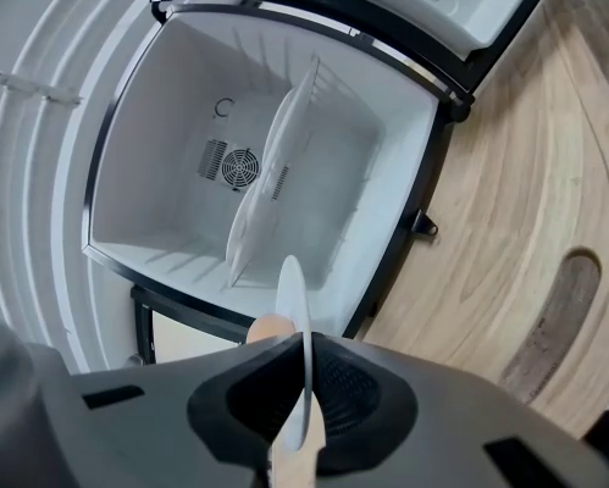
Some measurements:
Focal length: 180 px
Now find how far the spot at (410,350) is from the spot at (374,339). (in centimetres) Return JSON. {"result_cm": 7.5}
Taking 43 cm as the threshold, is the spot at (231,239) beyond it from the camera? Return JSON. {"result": false}
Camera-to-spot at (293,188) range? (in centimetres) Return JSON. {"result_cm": 39.9}
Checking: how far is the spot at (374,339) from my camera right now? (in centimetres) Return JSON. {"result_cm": 24.5}
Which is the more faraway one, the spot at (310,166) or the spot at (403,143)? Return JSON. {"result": "spot at (310,166)"}
